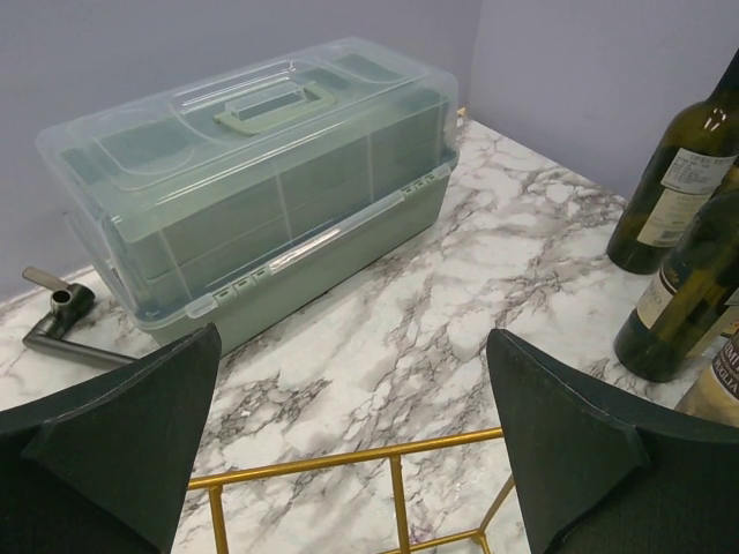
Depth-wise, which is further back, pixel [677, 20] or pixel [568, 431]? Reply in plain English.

That would be pixel [677, 20].

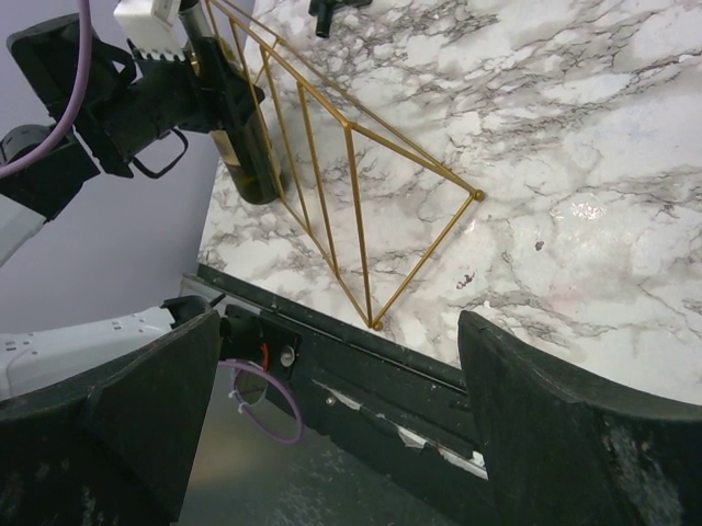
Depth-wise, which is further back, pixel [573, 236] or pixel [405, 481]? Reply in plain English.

That would be pixel [405, 481].

